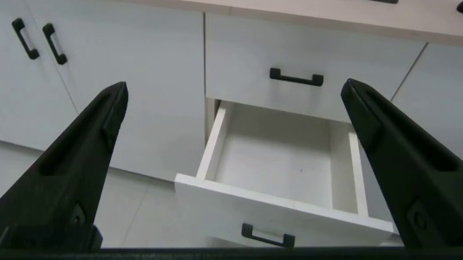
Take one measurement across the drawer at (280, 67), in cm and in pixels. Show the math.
Real size ≈ 37.0 cm
Endpoints: (206, 57), (400, 84)
Apparent size = sqrt((400 - 206)^2 + (84 - 57)^2) = 196 px
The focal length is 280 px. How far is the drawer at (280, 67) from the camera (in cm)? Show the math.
Distance from the camera = focal length * real size / apparent size = 280 * 37.0 / 196 = 52.9 cm
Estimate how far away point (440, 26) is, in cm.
44.1
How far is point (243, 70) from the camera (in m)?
0.578
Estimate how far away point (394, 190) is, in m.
0.094
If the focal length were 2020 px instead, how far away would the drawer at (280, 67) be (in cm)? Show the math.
Distance from the camera = focal length * real size / apparent size = 2020 * 37.0 / 196 = 381.3 cm
